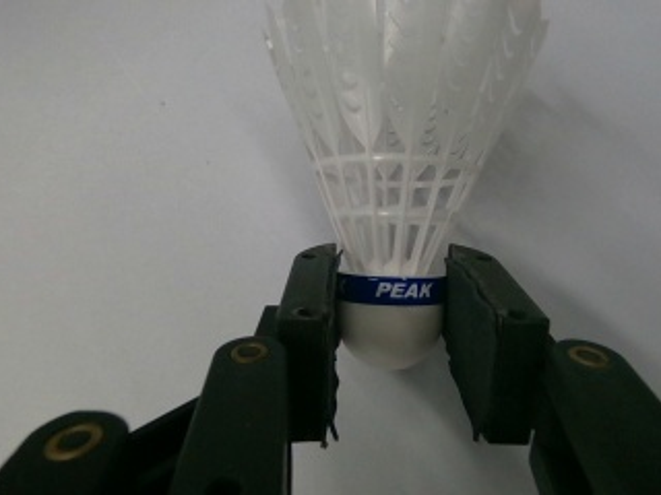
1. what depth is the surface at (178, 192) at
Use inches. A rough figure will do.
Roughly 6 inches from the viewpoint.
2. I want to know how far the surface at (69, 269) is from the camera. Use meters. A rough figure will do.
It's 0.15 meters away.
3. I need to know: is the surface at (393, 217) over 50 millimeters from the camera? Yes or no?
yes
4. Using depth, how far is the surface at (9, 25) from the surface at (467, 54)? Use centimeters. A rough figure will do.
Straight line: 20 centimeters.
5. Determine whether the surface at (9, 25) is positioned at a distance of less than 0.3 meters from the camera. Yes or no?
yes
